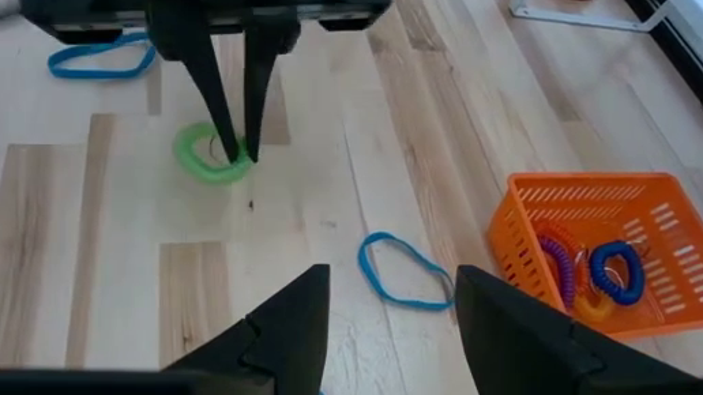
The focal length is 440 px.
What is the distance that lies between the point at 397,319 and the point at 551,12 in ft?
1.45

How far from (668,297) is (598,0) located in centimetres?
42.9

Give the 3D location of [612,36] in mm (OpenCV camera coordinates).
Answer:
(320, -198, 544)

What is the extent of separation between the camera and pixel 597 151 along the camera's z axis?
0.42 m

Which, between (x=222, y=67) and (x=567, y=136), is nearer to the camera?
(x=222, y=67)

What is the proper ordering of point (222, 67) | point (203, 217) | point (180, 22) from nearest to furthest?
point (180, 22) → point (203, 217) → point (222, 67)

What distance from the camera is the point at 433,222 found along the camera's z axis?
0.33m

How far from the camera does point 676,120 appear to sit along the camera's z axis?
1.597 ft

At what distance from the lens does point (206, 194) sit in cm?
29.0

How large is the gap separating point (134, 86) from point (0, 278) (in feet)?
0.50

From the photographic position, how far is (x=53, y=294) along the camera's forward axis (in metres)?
0.23

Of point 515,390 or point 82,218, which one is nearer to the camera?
point 515,390

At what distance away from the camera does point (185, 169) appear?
0.29 metres

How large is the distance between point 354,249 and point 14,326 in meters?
0.19

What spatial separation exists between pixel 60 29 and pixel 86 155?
0.09m

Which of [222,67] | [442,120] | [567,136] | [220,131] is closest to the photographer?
[220,131]

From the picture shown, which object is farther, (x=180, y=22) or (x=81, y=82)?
(x=81, y=82)

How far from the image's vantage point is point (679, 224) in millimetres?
327

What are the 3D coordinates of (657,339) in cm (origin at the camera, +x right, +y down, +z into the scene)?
(22.8, 10.6, 32.5)

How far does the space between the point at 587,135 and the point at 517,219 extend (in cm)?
20.5

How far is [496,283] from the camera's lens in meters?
0.09

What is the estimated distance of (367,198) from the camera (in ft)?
1.06

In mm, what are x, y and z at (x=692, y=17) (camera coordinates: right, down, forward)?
(245, -130, 319)
